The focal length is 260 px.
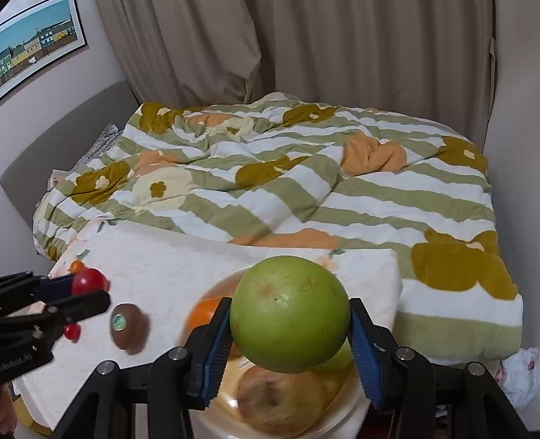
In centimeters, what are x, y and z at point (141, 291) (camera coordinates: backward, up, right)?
(-34.0, -10.5, -19.8)

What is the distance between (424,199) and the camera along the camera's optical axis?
0.590 metres

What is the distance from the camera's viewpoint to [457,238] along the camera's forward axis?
18.76 inches

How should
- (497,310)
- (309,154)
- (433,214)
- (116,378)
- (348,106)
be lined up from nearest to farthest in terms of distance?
(116,378)
(497,310)
(433,214)
(309,154)
(348,106)

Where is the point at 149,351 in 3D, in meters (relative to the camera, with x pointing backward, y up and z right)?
(-0.268, -0.164, -0.160)

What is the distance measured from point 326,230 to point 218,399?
0.433 metres

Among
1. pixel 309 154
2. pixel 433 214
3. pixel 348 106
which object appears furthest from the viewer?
pixel 348 106

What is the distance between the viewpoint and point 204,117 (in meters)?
1.105

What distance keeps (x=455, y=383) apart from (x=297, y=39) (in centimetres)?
135.1

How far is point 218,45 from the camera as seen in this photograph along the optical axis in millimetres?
1064

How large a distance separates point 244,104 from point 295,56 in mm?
399

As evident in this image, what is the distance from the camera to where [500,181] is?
672 mm

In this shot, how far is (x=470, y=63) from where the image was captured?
712 millimetres

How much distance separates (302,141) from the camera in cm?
89.5

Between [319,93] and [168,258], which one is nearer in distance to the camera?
[168,258]

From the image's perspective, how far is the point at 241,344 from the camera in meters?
0.091

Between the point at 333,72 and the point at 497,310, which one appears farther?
the point at 333,72

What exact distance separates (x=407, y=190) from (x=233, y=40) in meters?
1.069

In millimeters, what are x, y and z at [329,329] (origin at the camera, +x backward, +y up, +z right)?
(-84, -39, 21)

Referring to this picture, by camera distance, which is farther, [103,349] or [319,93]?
[319,93]

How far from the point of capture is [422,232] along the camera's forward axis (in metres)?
0.480

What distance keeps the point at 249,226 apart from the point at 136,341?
36.6cm

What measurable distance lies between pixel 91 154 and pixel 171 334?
140.9 cm
